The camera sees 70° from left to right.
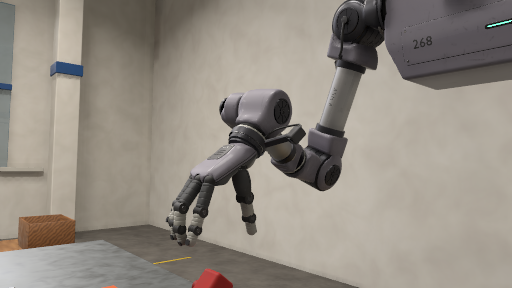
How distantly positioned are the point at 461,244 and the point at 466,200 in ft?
1.18

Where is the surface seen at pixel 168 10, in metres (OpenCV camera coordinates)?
(-1.683, -2.568, 7.085)

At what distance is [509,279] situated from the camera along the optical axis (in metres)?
2.73

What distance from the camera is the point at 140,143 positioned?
7.23 metres

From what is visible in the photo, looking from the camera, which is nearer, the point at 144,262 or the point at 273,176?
the point at 144,262

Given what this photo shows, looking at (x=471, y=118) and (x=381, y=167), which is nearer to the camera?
(x=471, y=118)

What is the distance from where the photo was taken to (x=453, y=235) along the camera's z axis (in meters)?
3.03

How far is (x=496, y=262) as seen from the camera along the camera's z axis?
109.97 inches

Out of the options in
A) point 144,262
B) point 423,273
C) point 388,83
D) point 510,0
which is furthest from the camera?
point 388,83

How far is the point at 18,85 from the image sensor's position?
592.1 centimetres

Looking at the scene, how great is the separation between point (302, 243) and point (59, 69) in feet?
14.91

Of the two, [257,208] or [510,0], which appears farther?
[257,208]

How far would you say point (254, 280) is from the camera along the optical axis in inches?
151.56

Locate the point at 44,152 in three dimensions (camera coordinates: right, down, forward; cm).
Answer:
(-352.2, 14.2, 613.2)

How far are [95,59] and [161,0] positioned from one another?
1790 mm

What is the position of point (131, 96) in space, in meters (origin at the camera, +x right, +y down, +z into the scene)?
(-2.414, -0.921, 7.142)

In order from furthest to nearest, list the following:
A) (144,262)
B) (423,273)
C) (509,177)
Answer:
(423,273) → (509,177) → (144,262)

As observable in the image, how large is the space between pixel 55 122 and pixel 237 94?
19.489ft

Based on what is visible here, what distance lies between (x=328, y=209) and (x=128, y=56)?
5115 millimetres

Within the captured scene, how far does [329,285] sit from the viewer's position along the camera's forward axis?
372.2cm

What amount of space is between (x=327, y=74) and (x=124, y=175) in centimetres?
460.1

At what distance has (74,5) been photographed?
19.590 ft

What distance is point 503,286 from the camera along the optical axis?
9.029ft
